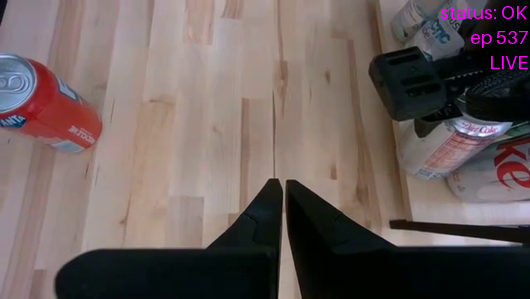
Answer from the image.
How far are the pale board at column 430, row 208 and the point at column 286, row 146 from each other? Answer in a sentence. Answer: The direct distance between the pale board at column 430, row 208 and the point at column 286, row 146 works out to 193 mm.
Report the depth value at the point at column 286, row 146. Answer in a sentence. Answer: The range from the camera to the point at column 286, row 146 is 366 mm.
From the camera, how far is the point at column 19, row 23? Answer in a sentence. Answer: Looking through the camera, the point at column 19, row 23 is about 355 mm away.
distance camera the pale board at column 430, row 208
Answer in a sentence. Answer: From the viewpoint of this photo, the pale board at column 430, row 208 is 324 mm away.
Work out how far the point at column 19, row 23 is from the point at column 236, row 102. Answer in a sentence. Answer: The straight-line distance between the point at column 19, row 23 and the point at column 236, row 102 is 305 mm.
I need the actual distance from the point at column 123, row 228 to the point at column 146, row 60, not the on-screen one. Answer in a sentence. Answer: Measured in 3D, the distance from the point at column 123, row 228 to the point at column 146, row 60 is 220 mm.
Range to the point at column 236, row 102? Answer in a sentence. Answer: The distance between the lens and the point at column 236, row 102 is 372 mm.
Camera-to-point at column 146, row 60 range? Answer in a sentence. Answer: The estimated depth of the point at column 146, row 60 from the camera is 368 mm.
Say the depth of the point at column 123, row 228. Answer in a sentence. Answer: The picture puts the point at column 123, row 228 at a depth of 313 mm.
